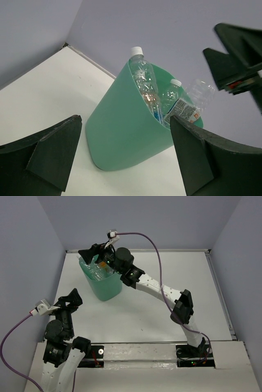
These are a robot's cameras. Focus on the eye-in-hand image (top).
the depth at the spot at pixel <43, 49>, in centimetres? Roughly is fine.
56cm, roughly.
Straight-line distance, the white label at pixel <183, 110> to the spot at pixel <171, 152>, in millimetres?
Somewhere around 356mm.
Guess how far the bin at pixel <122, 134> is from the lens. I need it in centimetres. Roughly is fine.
Somewhere near 34cm.
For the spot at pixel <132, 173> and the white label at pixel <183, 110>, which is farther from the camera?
It would be the spot at pixel <132, 173>.
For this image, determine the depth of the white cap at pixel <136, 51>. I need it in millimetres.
I'd estimate 354mm.
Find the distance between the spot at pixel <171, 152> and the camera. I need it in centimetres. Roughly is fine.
I'd say 67cm.
